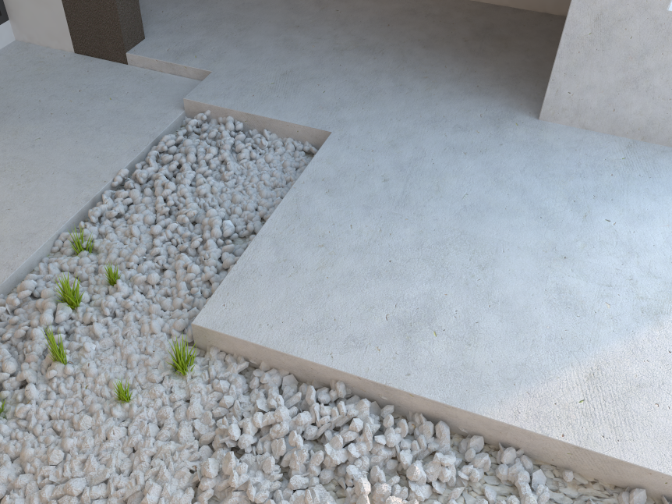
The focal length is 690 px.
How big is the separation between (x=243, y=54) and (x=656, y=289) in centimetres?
219

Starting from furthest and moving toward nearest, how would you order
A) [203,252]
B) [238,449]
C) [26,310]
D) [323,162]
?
[323,162]
[203,252]
[26,310]
[238,449]

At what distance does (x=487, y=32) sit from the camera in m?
3.72

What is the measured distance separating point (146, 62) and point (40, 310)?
164 cm

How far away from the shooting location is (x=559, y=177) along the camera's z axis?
2742 mm

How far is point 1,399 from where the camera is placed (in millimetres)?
1934

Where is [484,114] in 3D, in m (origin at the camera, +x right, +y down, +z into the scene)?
(0.64, -0.59, 3.09)

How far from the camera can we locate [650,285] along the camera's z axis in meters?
2.28

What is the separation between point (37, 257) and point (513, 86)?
2200mm

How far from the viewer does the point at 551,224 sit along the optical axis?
2.52 metres

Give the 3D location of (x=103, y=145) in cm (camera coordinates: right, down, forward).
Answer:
(-97, -44, 292)

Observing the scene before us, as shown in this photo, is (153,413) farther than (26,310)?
No

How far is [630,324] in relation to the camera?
7.04 ft

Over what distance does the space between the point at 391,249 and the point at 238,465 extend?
94 cm

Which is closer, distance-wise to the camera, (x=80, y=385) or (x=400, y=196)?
(x=80, y=385)

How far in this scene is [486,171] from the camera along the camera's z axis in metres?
2.76

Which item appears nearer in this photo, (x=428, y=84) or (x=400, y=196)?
(x=400, y=196)

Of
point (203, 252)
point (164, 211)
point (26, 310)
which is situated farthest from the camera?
point (164, 211)

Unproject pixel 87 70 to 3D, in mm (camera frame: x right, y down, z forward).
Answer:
(-1202, -870, 3412)

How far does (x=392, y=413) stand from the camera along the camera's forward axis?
199cm

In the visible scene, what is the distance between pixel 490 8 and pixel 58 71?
2297 mm

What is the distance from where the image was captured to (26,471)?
5.78 ft

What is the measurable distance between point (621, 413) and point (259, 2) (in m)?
2.98
